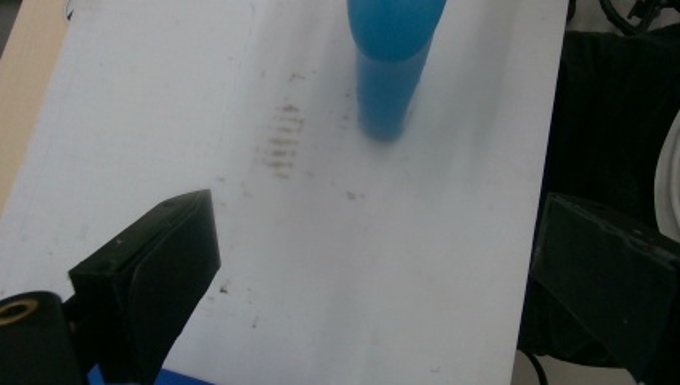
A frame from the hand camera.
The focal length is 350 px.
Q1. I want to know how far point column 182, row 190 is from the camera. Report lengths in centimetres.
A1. Measured from the camera, point column 182, row 190 is 33.5 cm away.

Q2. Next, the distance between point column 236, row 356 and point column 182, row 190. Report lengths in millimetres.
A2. The Euclidean distance from point column 236, row 356 to point column 182, row 190 measures 162 mm.

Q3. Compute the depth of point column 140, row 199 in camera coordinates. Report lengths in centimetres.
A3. Looking through the camera, point column 140, row 199 is about 33.7 cm away.

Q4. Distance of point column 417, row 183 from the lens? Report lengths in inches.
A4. The z-distance from the camera to point column 417, row 183 is 12.4 in.

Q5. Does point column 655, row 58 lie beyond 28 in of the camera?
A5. no

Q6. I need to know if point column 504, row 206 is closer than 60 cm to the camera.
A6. yes

